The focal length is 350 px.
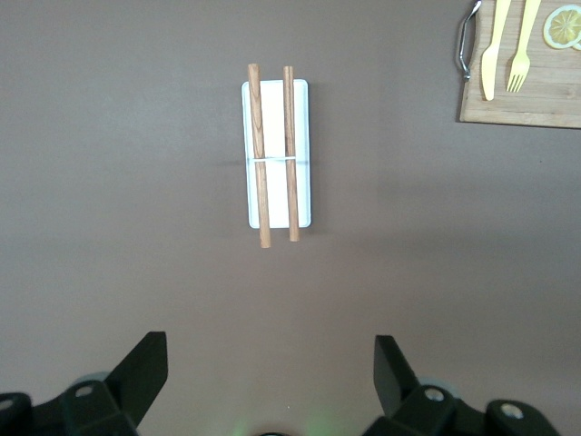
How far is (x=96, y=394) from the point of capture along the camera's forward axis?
107 millimetres

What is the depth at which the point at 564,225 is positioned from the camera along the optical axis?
0.60m

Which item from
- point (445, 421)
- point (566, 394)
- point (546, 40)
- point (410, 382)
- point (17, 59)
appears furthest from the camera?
point (566, 394)

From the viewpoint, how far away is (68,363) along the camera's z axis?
684mm

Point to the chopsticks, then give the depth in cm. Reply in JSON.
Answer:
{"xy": [290, 136], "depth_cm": 48.3}

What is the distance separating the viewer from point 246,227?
61.9cm

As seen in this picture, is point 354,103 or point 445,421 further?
point 354,103

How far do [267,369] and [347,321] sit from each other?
0.596ft

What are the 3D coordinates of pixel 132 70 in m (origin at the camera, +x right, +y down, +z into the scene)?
(-0.263, -0.247, 0.570)

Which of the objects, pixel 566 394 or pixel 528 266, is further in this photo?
pixel 566 394

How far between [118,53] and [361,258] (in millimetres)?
530

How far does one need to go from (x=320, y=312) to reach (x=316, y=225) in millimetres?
163

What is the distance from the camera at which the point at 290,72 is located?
0.46 m

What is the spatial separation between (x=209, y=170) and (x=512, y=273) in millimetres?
564

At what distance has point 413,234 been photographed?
0.61 m

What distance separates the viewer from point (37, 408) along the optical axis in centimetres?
10.5

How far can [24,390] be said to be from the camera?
698 millimetres

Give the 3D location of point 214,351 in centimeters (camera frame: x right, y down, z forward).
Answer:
(-15.0, 24.8, 67.0)
